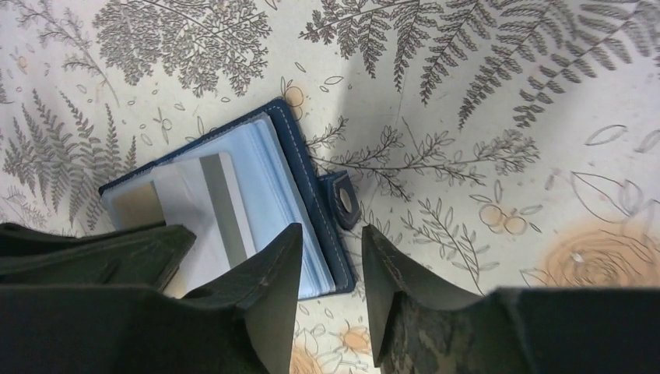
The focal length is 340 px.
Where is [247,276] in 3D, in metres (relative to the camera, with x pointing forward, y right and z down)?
(0.087, -0.022, 0.022)

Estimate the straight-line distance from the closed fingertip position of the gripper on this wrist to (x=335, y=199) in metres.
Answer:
0.019

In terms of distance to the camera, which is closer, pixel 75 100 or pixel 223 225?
pixel 223 225

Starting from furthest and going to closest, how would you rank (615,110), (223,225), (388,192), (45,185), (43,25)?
1. (45,185)
2. (43,25)
3. (223,225)
4. (388,192)
5. (615,110)

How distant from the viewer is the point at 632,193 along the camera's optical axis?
124 mm

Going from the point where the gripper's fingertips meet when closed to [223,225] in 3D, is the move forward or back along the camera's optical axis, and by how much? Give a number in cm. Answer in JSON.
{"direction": "forward", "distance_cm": 3.6}

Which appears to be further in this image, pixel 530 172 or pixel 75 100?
pixel 75 100

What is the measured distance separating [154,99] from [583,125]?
0.213 m

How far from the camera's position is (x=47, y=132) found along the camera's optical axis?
0.241 meters

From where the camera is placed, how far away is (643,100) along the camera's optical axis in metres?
0.117

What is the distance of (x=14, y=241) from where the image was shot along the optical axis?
186 millimetres

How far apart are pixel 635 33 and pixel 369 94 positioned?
95 millimetres

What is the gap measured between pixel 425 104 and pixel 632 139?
7.5 centimetres

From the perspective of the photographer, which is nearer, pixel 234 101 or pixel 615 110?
pixel 615 110

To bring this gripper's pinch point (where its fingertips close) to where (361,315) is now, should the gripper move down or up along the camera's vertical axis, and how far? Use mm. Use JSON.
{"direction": "down", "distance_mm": 49}

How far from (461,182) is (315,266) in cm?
8.0

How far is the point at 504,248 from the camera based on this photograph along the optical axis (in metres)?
0.145

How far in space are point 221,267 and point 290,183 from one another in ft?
0.232

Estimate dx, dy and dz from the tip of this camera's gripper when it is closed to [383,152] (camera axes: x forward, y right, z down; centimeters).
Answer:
(0.5, 2.4, -3.6)

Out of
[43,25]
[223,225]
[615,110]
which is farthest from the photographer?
[43,25]

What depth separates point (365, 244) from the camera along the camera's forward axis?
0.449 ft

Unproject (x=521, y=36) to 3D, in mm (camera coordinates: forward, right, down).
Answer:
(125, 71, -58)

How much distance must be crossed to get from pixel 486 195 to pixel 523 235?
0.023 m

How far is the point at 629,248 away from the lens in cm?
12.9

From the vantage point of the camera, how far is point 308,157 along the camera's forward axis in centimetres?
16.8

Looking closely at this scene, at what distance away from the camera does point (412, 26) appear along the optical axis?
0.450 ft

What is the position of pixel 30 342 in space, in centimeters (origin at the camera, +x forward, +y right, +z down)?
(3.1, -2.8, 1.4)
